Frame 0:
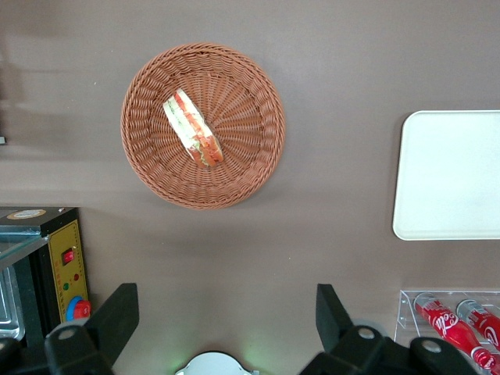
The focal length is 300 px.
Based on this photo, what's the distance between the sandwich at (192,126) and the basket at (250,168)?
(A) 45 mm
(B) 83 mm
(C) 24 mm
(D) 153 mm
D

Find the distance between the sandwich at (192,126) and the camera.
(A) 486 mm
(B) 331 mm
A

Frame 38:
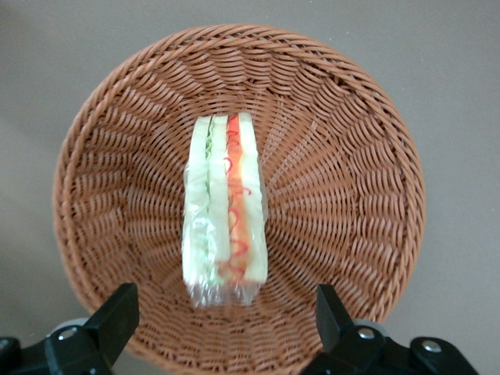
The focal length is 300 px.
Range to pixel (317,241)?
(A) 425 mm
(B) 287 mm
B

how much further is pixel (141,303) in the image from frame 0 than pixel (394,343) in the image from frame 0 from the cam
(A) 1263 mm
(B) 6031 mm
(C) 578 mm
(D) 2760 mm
C

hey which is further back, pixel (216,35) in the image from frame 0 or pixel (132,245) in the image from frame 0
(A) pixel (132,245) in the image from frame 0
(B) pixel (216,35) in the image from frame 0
A

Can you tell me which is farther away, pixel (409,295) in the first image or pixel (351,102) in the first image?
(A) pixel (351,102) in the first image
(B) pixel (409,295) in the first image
B

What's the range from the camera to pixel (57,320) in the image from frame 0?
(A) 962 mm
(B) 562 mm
B

